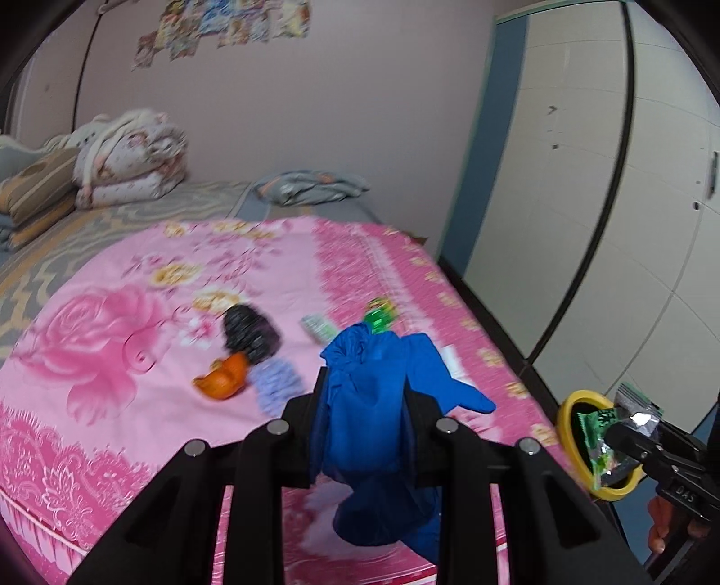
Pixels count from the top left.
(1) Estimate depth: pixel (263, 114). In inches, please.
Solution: 50.2 inches
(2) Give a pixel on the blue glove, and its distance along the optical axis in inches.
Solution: (374, 405), 3.6 inches
